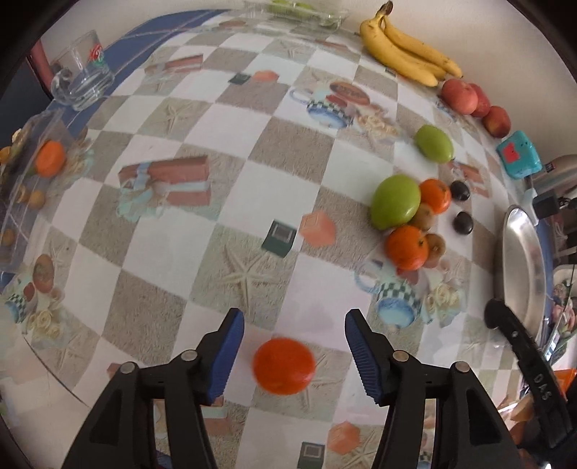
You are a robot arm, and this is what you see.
**Quick check: how far is pixel [361, 436] from pixel [449, 112]? (Unit: cm) Round it. Spell it out.**
Forty-eight centimetres

**closer one? pixel [148, 144] / pixel [361, 436]**
Pixel [361, 436]

**camera to pixel [305, 422] distance pls
(Unit: cm) Round it. Spell it out.**
Fourteen centimetres

**What is the distance between pixel [305, 422] and pixel [148, 144], measured point to point? (Unit: cm) Round it. Spell it out.**
Twenty-eight centimetres

